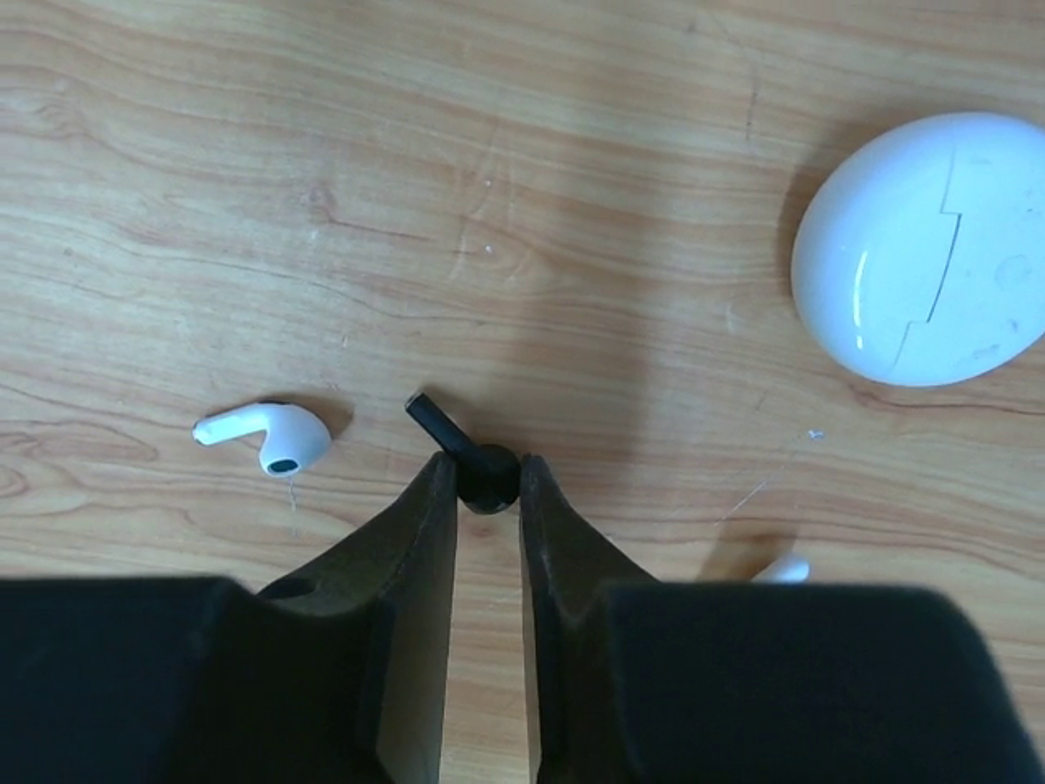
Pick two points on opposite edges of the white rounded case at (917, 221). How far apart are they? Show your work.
Actual span ≈ 4.9 cm
Edge pixels: (917, 121), (917, 387)
Span in pixels = 387 − 121 = 266 px
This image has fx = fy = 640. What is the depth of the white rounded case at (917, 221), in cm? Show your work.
Distance = focal length × actual span ÷ span in pixels = 640 × 4.9 ÷ 266 = 11.8 cm
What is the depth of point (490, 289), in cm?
13.5
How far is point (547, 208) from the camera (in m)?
0.128
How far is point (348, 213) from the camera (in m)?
0.130
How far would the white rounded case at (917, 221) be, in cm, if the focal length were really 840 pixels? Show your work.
Distance = focal length × actual span ÷ span in pixels = 840 × 4.9 ÷ 266 = 15.5 cm
